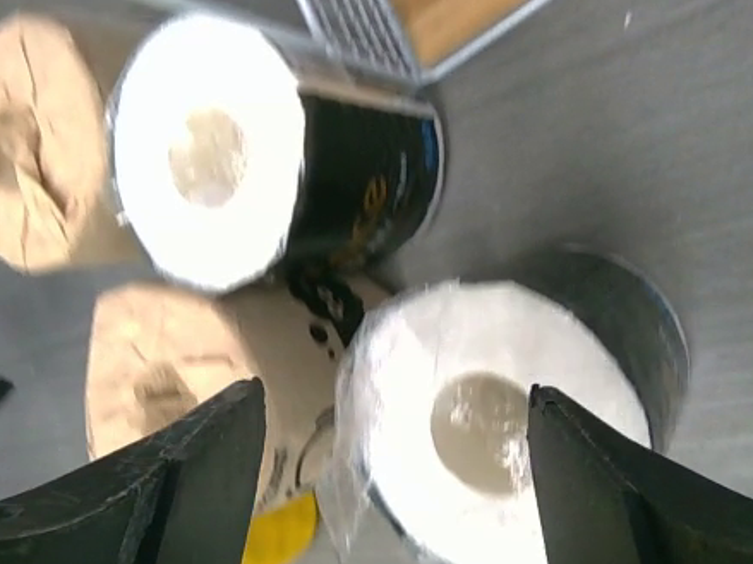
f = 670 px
Say someone nudges the tan-brown paper-wrapped roll located at (21, 120) straight away from the middle of the picture. Would it slide left or right?
=> left
An arm moving in from the image's left side grabs the first object it reaches horizontally. Which is it, the white paper-wrapped paper towel roll located at (441, 369) or the tan-brown paper-wrapped roll located at (21, 120)?
=> the tan-brown paper-wrapped roll
Reading the image from its top edge downward, does the white paper-wrapped paper towel roll located at (441, 369) come after the tan-brown paper-wrapped roll located at (21, 120)?
=> yes
